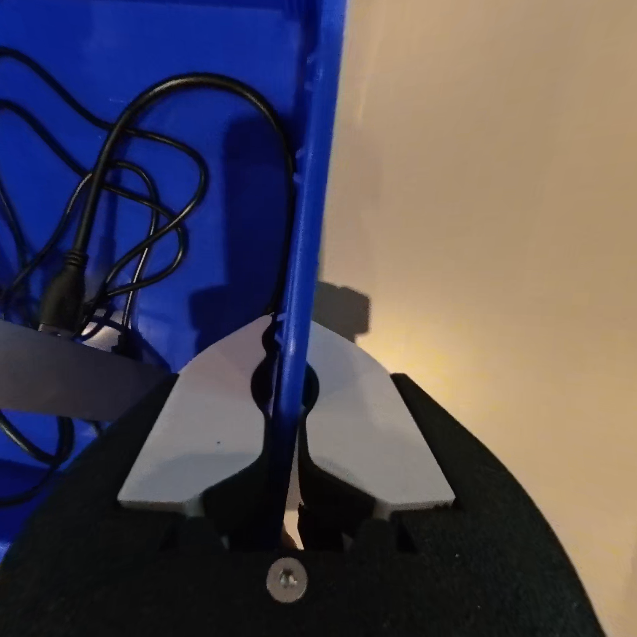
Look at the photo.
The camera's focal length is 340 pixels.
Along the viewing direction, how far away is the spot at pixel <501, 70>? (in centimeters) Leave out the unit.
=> 17.3
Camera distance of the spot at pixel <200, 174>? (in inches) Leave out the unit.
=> 6.7
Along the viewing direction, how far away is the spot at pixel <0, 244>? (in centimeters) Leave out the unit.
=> 17.9
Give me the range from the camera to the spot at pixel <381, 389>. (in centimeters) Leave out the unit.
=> 8.9
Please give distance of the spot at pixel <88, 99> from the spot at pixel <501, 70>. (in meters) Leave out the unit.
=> 0.199
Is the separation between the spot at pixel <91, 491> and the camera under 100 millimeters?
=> Yep.
